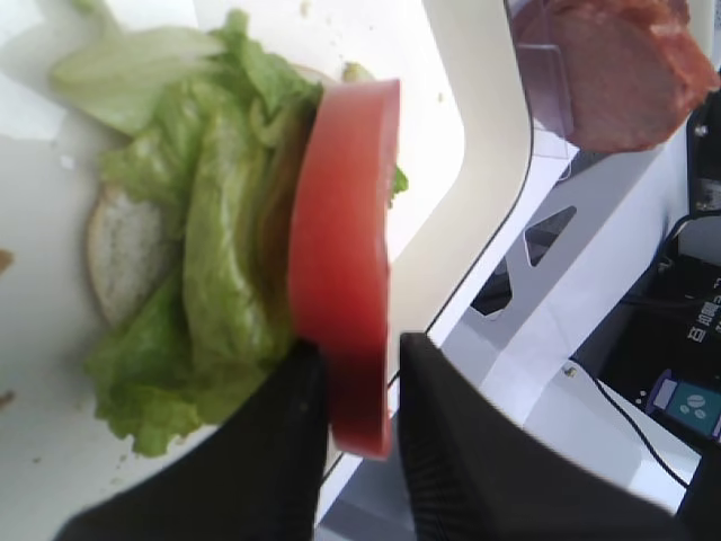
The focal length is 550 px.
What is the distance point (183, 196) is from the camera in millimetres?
110

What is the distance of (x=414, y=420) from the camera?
9.9 centimetres

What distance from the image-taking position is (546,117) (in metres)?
0.217

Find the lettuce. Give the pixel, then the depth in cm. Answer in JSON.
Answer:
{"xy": [214, 227], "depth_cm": 10.3}

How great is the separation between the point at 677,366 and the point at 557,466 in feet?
10.760

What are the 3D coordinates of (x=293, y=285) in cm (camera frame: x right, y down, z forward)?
(-1.3, 0.8, 10.1)

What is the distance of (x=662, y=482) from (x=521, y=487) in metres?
0.553

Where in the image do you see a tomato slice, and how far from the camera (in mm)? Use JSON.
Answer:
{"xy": [344, 227], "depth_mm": 97}

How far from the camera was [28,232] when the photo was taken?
0.377ft

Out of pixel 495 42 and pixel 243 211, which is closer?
pixel 243 211

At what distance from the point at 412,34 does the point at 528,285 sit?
0.975ft

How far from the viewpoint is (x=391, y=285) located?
20.6 centimetres

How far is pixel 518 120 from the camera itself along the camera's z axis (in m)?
0.203

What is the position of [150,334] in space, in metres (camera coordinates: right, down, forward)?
(-0.044, 0.019, 0.116)

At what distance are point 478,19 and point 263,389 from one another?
139 millimetres

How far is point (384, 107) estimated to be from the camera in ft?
0.356

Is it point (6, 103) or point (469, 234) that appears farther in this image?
point (469, 234)

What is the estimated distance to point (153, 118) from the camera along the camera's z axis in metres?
0.106

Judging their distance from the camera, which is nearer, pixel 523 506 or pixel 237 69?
pixel 523 506
